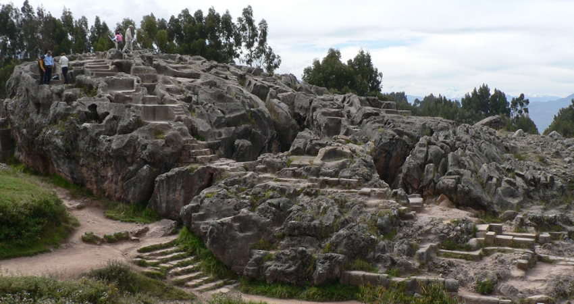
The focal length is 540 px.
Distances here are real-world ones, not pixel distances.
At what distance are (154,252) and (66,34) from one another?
4428cm

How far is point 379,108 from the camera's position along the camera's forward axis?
110 feet

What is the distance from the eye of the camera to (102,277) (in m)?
13.9

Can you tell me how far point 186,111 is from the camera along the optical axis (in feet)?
79.3

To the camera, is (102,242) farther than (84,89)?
No

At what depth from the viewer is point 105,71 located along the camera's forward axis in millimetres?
27859

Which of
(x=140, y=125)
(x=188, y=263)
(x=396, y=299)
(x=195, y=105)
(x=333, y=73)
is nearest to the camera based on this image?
(x=396, y=299)

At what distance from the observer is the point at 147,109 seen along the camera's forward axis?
22.7m

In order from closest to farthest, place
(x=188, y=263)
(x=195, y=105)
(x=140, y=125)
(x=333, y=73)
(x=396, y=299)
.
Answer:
(x=396, y=299), (x=188, y=263), (x=140, y=125), (x=195, y=105), (x=333, y=73)

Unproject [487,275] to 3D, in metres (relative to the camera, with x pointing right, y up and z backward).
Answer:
(5.21, -3.23, -13.95)

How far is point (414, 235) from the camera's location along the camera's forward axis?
51.4ft

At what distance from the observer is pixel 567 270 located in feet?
47.4

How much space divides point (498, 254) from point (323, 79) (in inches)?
1549

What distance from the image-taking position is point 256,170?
1917cm

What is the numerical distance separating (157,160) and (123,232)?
3.72 metres

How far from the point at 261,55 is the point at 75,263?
43.6 m

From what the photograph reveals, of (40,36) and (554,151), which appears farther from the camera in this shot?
(40,36)

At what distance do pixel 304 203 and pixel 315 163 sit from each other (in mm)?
2554

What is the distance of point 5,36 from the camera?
55.2 m

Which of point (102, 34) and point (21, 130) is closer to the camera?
point (21, 130)

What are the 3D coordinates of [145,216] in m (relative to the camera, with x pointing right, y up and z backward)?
(-5.14, -2.34, -19.47)

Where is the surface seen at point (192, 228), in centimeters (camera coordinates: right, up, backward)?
(-299, -239, -1689)

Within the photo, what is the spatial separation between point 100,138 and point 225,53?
1324 inches
